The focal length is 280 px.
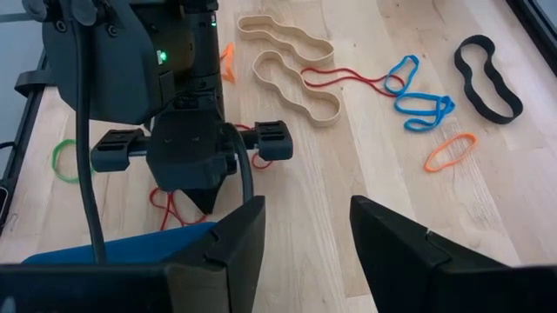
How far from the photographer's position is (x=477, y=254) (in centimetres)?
6.2

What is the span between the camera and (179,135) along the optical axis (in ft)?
0.725

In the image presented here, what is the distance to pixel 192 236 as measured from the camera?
26.4cm

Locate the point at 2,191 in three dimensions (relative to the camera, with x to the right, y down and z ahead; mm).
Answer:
(-319, 39, 321)

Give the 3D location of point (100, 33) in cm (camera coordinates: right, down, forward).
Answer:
(-10.3, -7.2, 16.0)

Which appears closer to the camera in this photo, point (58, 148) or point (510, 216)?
point (510, 216)

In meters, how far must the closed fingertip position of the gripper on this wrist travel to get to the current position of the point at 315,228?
0.212

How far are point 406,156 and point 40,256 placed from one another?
389 millimetres

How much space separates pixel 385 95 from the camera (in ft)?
1.256

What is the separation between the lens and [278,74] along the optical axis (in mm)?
401

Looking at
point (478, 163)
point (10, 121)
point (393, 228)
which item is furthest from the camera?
point (10, 121)

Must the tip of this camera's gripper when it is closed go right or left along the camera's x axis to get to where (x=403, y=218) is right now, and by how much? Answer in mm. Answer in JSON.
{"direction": "right", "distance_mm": 26}

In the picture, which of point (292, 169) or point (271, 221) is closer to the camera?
point (271, 221)

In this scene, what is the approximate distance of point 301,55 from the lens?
1.361ft

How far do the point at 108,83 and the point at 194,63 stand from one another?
0.073 m

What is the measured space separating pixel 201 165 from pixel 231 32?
1.018ft

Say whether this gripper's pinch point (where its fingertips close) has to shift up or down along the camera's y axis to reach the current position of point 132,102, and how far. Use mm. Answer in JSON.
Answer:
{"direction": "up", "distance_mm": 54}

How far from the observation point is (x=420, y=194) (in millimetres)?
324

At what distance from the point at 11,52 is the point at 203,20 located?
422 millimetres

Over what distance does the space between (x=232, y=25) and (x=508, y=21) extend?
17.03 inches

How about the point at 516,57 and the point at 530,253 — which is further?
the point at 516,57

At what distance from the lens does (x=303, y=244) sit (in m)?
0.304

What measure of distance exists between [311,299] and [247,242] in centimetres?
24.3

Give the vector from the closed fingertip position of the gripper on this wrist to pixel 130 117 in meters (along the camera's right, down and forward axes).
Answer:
(-0.107, -0.044, 0.071)

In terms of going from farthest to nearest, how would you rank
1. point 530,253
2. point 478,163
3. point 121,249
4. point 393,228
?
point 478,163
point 530,253
point 121,249
point 393,228

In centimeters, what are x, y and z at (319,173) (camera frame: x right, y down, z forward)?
(4.8, 1.8, 33.8)

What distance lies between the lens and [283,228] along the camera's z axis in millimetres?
311
